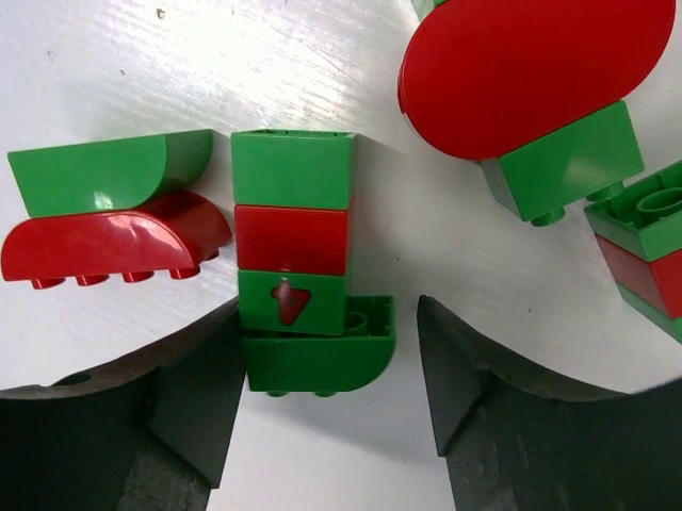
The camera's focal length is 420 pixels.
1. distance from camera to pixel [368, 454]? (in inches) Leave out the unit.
7
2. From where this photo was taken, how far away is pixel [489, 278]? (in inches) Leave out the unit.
6
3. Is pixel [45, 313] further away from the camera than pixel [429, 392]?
Yes
